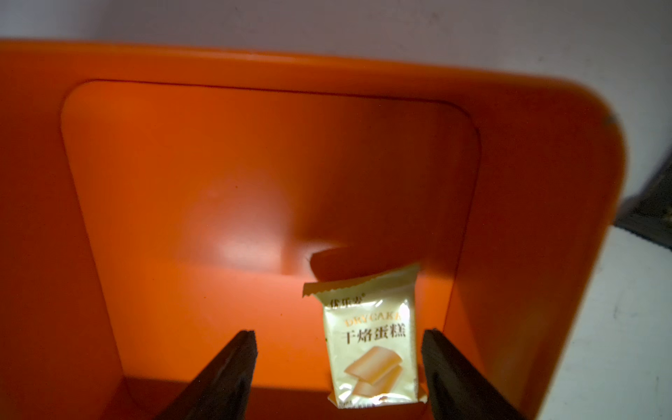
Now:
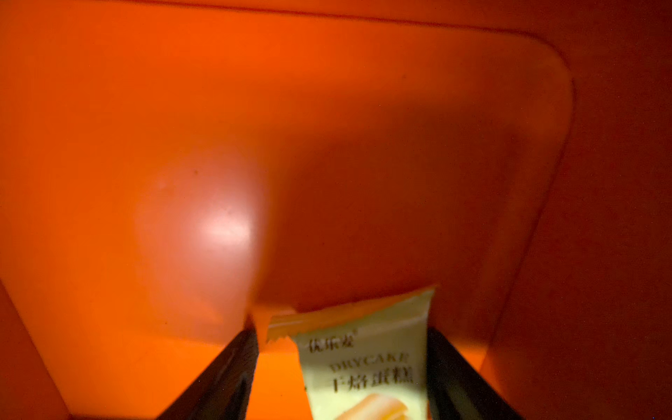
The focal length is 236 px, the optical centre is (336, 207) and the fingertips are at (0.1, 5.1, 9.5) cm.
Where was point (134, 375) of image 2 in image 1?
[177, 342]
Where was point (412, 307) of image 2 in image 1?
[403, 278]
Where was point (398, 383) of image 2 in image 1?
[394, 338]
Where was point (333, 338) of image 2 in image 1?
[347, 299]
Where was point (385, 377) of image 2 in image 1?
[385, 332]
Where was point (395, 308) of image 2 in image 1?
[390, 279]
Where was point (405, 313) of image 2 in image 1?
[398, 282]
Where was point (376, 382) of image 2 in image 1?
[378, 336]
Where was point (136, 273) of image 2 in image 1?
[192, 259]
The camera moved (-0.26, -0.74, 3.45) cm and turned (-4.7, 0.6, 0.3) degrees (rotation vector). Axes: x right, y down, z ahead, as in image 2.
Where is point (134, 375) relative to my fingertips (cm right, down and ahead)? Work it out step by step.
In image 1: (177, 342)
Lens distortion: small
Corrected for the turn = (177, 342) rotated by (4.7, -0.6, -0.3) degrees = (181, 319)
Disparity in y = 319 - 375 = -56 px
Pixels from centre = 319 - 207 = 112 px
Depth = (focal length * move down - pixels from centre * move ahead) / disparity = (236 * (-0.74) - 112 * 3.45) / (-56) = (-174.64 - 386.4) / (-56) = -561.04 / (-56) = 10.0 cm
Right of the camera ~ -8.6 cm
Down from the camera ~ 6.6 cm
From the fingertips = (right, down, depth) - fingertips = (-8.6, 6.6, 10.0) - (0.1, 5.1, 9.5) = (-8.7, 1.5, 0.5) cm
Between the fingers? no
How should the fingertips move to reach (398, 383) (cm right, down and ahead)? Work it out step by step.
In image 1: (394, 338)
Lens distortion: small
Corrected for the turn = (394, 338) rotated by (4.7, -0.6, -0.3) degrees = (390, 313)
Disparity in y = 313 - 383 = -70 px
Pixels from centre = 313 - 207 = 106 px
Depth = (focal length * move down - pixels from centre * move ahead) / disparity = (236 * (-0.74) - 106 * 3.45) / (-70) = (-174.64 - 365.7) / (-70) = -540.34 / (-70) = 7.7 cm
Right of the camera ~ 2.0 cm
Down from the camera ~ 5.4 cm
From the fingertips = (right, down, depth) - fingertips = (2.0, 5.4, 7.7) - (0.1, 5.1, 9.5) = (1.9, 0.3, -1.8) cm
Between the fingers? yes
